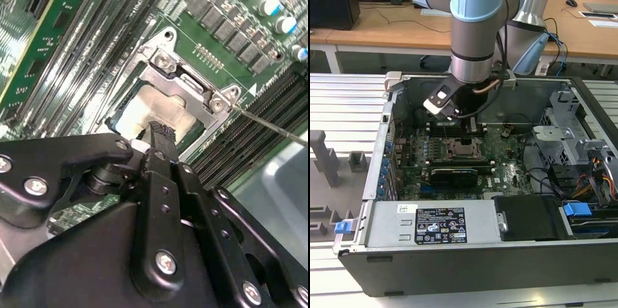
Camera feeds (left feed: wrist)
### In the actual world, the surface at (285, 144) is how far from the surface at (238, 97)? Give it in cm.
5.6 cm

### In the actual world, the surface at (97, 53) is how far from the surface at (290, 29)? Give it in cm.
10.9 cm

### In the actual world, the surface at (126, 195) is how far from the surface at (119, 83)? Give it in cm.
8.1 cm

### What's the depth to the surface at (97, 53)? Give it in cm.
15.0 cm

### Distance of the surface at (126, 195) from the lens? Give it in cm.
11.0 cm

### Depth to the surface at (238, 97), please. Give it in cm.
17.0 cm

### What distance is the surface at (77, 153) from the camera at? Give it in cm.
9.1 cm

